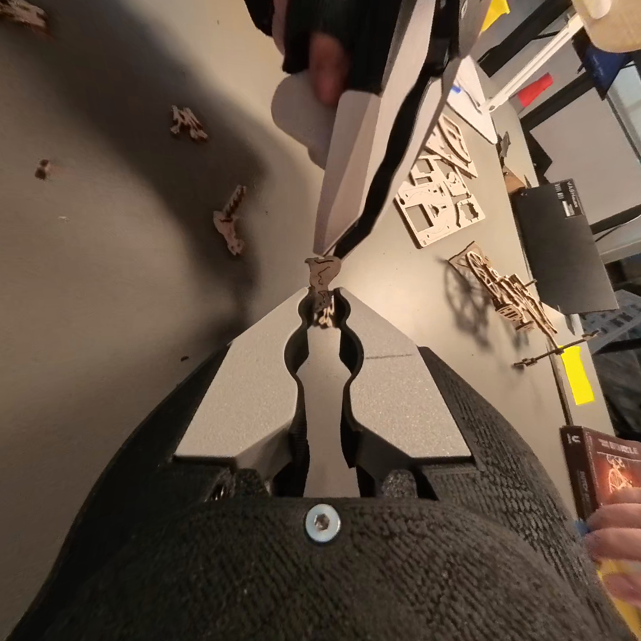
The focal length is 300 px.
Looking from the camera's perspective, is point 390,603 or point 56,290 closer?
point 390,603

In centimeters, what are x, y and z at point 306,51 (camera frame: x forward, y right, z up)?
(11.8, -0.6, 10.9)

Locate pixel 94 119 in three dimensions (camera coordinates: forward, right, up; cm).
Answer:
(13.9, -10.6, 9.4)

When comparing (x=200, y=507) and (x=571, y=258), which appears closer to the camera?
(x=200, y=507)

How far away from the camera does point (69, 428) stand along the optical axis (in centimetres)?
10.6

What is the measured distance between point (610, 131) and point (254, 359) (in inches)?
177.17

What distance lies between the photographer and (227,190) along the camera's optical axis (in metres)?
0.170

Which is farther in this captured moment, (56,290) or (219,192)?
(219,192)

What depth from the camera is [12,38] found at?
0.129m

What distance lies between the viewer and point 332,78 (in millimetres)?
115

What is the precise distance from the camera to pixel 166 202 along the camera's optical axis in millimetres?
148

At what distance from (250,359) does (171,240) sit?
89 millimetres

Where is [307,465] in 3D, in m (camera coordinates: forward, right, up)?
(0.152, -0.006, -0.073)

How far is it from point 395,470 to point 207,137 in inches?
7.67

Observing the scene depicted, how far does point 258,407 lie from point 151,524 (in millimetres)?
30

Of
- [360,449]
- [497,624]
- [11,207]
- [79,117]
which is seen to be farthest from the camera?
[79,117]

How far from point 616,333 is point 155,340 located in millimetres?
2431

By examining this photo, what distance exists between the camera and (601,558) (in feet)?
0.714

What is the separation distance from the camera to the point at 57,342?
0.110 metres

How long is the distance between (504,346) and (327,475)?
0.827 feet

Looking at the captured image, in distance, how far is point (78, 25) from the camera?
0.148 meters

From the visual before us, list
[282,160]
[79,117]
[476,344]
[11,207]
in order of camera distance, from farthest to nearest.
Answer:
[476,344] → [282,160] → [79,117] → [11,207]

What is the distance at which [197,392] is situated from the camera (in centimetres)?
8.1
